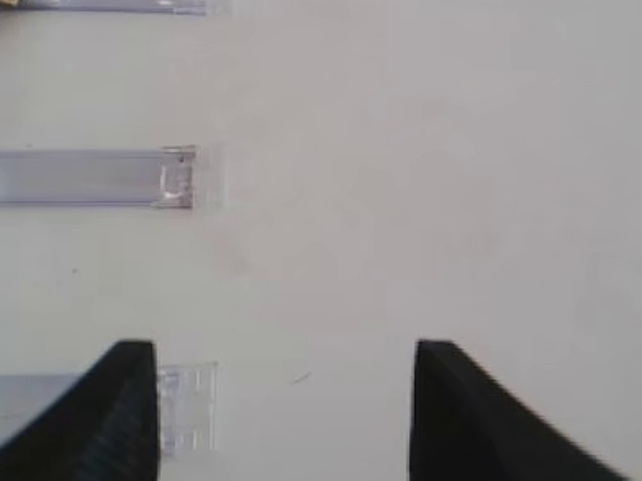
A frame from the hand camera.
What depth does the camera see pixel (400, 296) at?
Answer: It's roughly 373 mm from the lens.
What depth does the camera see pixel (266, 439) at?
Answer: It's roughly 328 mm from the lens.
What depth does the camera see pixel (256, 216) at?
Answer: It's roughly 395 mm from the lens.
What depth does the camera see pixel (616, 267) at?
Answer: It's roughly 392 mm from the lens.
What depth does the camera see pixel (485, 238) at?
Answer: It's roughly 396 mm from the lens.
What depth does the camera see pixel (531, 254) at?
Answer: It's roughly 392 mm from the lens.
